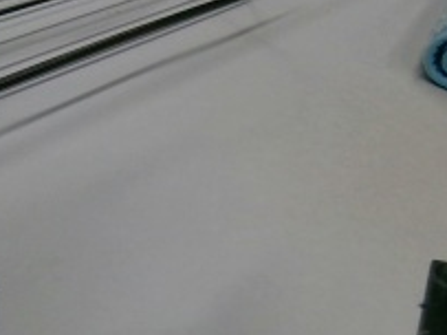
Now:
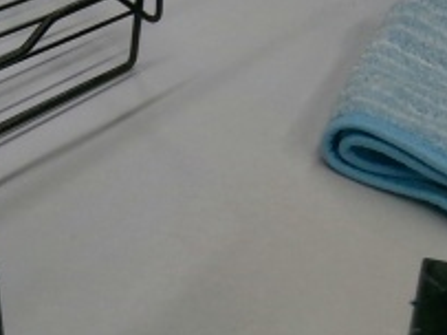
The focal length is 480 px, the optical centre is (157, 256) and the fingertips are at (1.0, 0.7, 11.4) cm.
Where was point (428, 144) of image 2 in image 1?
out of view
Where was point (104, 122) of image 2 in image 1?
[227, 34]
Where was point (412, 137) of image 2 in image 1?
out of view
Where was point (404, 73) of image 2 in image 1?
out of view
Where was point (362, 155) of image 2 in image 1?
out of view
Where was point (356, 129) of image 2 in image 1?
out of view
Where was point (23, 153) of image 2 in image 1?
[159, 51]
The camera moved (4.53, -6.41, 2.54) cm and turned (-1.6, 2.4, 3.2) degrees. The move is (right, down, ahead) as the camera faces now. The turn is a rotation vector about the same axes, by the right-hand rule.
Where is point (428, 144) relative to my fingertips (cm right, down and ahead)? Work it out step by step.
Same point in image 1: out of view, so can't triangulate
Depth by eye ≈ 19.9 cm
Right of the camera ≈ 11.4 cm
Down from the camera ≈ -4.7 cm
From the fingertips = (right, down, depth) - fingertips = (11.4, -4.7, 19.9) - (1.0, 0.7, 11.4) = (10.4, -5.4, 8.5) cm
Between the fingers? no
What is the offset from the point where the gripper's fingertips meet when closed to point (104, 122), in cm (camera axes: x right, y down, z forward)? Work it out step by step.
Same point in image 1: (227, 34)
Lens distortion: small
Corrected for the turn = (227, 34) rotated by (1.6, -2.4, -3.2) degrees = (194, 16)
Disparity in y = 16 - 122 = -106 px
Pixels from centre = 16 - 256 = -240 px
Depth = (focal length · move down - pixels from centre · move ahead) / disparity = (480 · (-6.41) - (-240) · 2.54) / (-106) = (-3076.8 - (-609.6)) / (-106) = -2467.2 / (-106) = 23.3 cm
Right of the camera = (x - centre x) · depth / focal length = (104 - 157) · 23.3 / 480 = -2.6 cm
Down from the camera = (y - centre y) · depth / focal length = (122 - 256) · 23.3 / 480 = -6.5 cm
From the fingertips = (right, down, depth) - fingertips = (-2.6, -6.5, 23.3) - (1.0, 0.7, 11.4) = (-3.6, -7.2, 11.9) cm
Between the fingers? no
